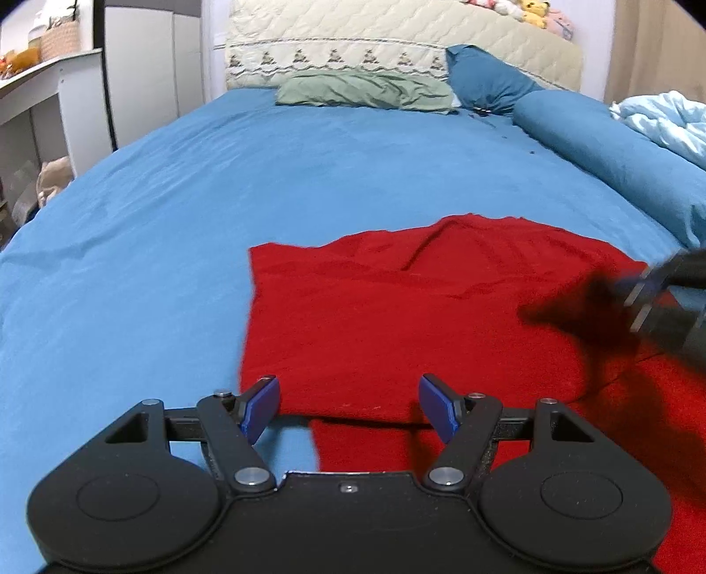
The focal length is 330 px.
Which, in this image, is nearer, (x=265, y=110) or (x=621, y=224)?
(x=621, y=224)

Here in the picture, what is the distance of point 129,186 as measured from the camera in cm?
37.8

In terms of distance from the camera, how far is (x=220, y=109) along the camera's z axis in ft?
2.596

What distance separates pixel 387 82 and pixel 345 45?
0.436 meters

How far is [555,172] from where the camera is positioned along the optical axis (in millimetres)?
553

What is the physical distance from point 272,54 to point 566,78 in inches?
56.99

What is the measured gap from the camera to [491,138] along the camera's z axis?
2.306ft

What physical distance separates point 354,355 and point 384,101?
0.977 meters

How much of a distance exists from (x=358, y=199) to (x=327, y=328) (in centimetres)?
21.7

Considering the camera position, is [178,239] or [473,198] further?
[473,198]

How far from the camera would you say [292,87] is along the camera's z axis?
868 millimetres

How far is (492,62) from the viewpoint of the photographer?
1004mm

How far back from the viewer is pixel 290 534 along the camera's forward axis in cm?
4.5

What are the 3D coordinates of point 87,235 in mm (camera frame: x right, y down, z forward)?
(-299, -81, 282)

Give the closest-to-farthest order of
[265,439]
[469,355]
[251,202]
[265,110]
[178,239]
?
[265,439] < [469,355] < [178,239] < [251,202] < [265,110]

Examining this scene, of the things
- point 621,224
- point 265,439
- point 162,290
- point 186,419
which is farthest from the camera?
point 621,224

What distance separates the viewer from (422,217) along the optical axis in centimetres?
34.0

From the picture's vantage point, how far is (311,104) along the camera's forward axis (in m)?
0.881

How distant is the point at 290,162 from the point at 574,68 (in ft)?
5.694

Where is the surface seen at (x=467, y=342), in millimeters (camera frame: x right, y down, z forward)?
(70, 22, 186)

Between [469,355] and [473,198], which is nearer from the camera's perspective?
[469,355]

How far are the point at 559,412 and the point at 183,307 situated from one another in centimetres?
23.3

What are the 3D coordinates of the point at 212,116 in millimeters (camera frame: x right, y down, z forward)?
(-368, -507, 721)
